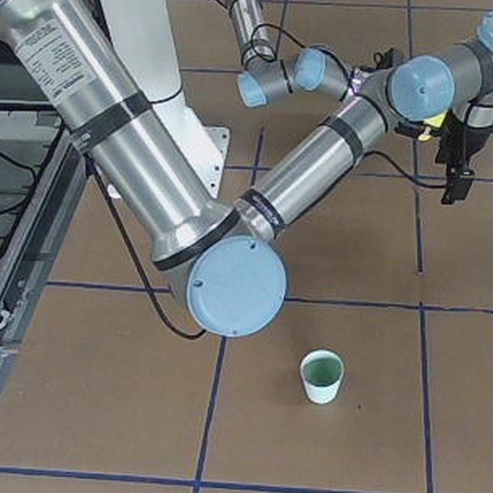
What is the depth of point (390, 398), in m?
1.116
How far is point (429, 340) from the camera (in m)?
1.186
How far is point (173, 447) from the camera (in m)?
1.060
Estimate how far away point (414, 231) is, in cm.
135.9
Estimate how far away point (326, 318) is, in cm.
121.9
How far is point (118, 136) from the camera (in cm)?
61.0
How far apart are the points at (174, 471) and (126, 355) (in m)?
0.266
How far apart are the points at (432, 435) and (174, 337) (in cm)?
53.5
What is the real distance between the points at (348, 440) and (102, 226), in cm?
75.5
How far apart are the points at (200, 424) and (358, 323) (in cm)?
37.5
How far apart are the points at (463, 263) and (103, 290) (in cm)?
77.5
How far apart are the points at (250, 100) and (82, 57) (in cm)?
77.4
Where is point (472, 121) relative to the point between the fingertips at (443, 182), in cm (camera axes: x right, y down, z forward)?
0.2, -5.0, -18.1
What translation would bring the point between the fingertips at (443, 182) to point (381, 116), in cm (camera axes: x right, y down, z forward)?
-13.5, -5.3, -19.3
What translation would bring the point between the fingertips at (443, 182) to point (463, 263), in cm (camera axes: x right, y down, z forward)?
9.5, 12.3, 23.6
